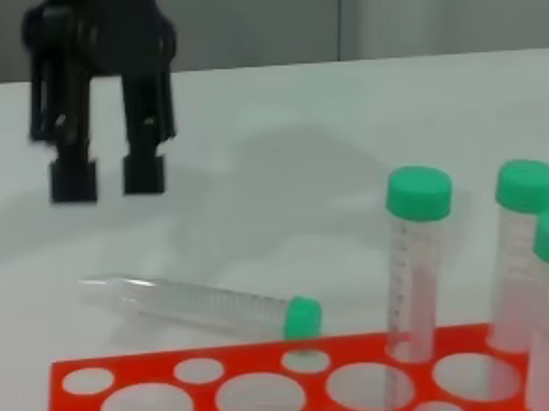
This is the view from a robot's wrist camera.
Question: Could you estimate how far point (68, 385) is from the camera? Roughly is fine.
Answer: 44 centimeters

Question: How far into the scene is point (236, 213), counting from the camera? Roughly is fine.
Answer: 62 centimeters

Question: Find the distance between point (236, 213) and point (422, 286). Roughly is fine.
Answer: 23 centimeters

Question: Identify the one closer to the camera: point (333, 178) or point (314, 400).
Answer: point (314, 400)

Question: Where along the depth axis is point (273, 395), counting from the camera? Roughly is fine.
Answer: 45 centimeters

Question: What distance is point (542, 202) from the camera at? Roughly is fine.
Answer: 38 centimeters

Question: depth from camera for point (422, 286)
Roughly is fine.
Answer: 41 centimeters

